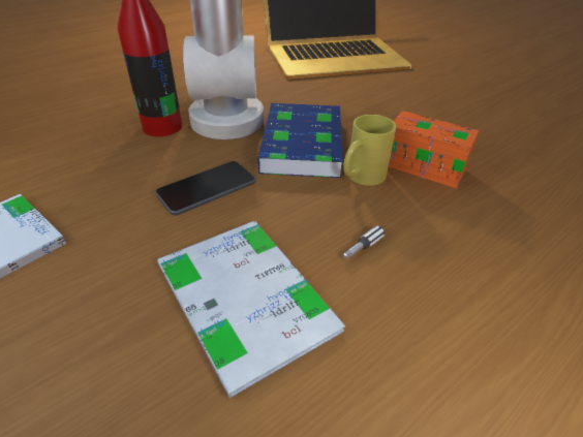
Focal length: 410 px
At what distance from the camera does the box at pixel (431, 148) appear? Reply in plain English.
0.649 m, roughly.
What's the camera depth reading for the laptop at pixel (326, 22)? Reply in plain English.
The camera is 1.153 m from the laptop at pixel (326, 22).
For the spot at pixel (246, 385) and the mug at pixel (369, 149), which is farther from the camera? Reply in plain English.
the mug at pixel (369, 149)
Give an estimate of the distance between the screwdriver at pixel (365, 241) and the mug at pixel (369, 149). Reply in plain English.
approx 0.158 m
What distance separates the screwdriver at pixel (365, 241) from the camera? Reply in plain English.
I'd estimate 0.550 m.
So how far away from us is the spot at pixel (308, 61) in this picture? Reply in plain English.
About 1.049 m.
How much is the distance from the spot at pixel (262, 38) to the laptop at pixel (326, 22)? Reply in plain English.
It's about 0.195 m.
